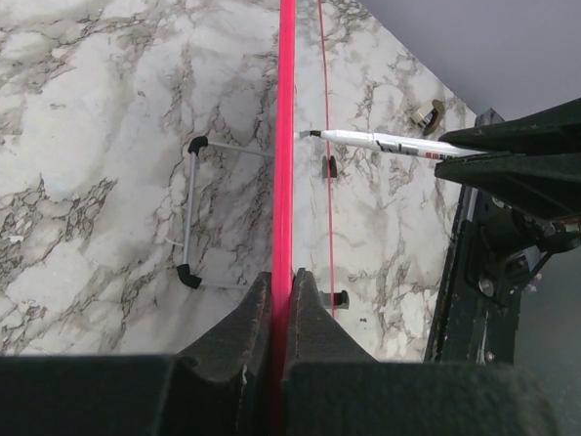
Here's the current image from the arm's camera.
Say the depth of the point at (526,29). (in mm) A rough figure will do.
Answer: around 683 millimetres
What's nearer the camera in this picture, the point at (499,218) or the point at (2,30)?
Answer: the point at (2,30)
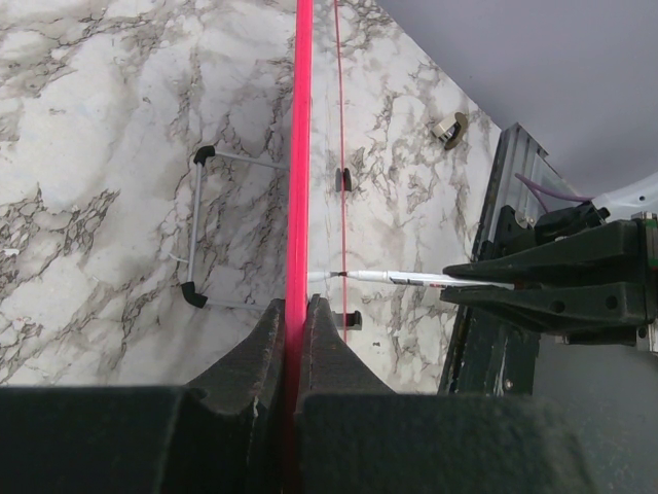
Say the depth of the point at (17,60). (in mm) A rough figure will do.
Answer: around 362 millimetres
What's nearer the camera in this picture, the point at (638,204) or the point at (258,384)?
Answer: the point at (258,384)
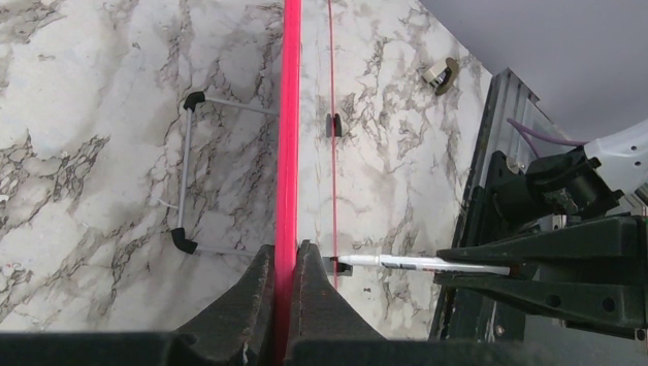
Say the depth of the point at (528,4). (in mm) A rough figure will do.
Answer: around 737 millimetres
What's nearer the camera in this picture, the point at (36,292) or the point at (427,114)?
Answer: the point at (36,292)
